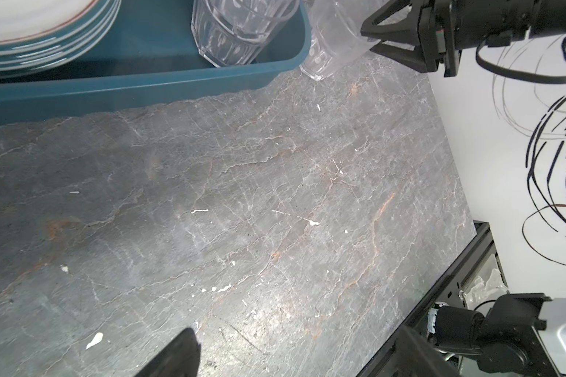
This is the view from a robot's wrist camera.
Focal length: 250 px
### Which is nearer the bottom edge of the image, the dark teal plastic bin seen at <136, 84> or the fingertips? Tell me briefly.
The fingertips are nearer the bottom of the image than the dark teal plastic bin seen at <136, 84>.

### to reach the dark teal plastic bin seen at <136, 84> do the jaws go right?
no

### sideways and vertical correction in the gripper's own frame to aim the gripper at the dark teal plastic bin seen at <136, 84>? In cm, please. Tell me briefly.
Shift 10.0cm to the left and 7.9cm up.

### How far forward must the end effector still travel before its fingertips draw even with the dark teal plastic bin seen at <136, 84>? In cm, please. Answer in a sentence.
Only counting the approach direction, the dark teal plastic bin seen at <136, 84> is forward of the fingertip plane by 10.9cm.

